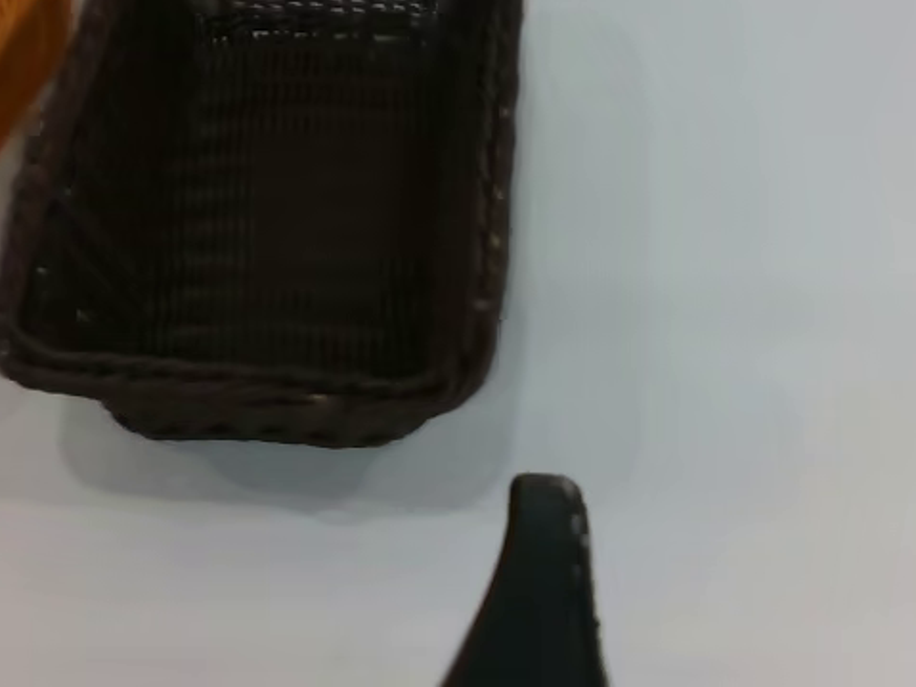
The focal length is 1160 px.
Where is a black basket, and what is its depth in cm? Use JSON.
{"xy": [257, 238], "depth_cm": 56.2}
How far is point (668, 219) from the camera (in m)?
0.573
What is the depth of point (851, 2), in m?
0.651
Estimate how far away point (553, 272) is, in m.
0.558
